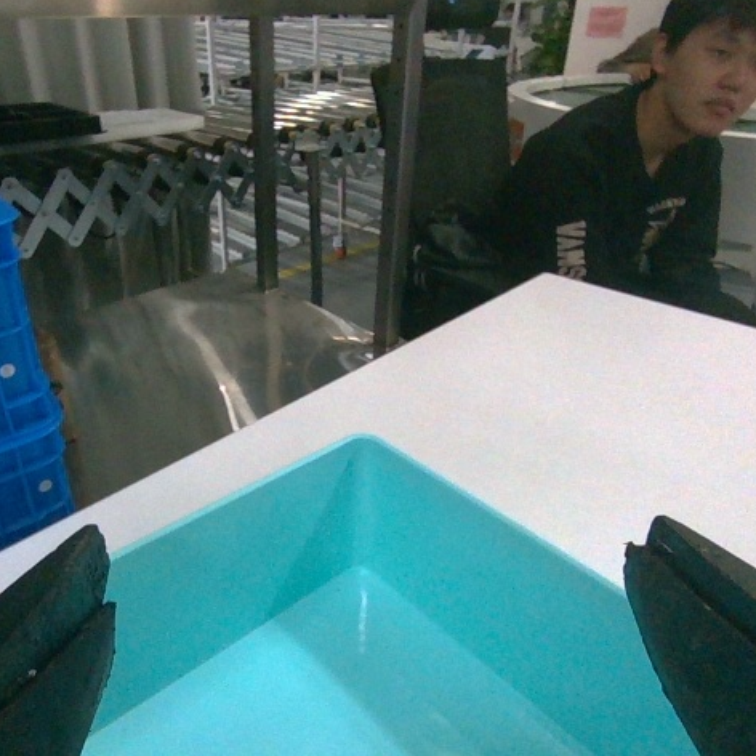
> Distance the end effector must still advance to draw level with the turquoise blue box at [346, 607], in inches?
approximately 7.7 in
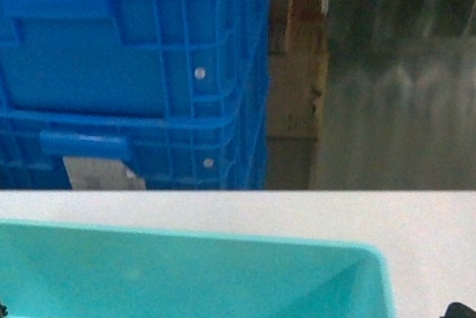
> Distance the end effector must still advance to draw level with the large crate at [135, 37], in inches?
approximately 16.6 in
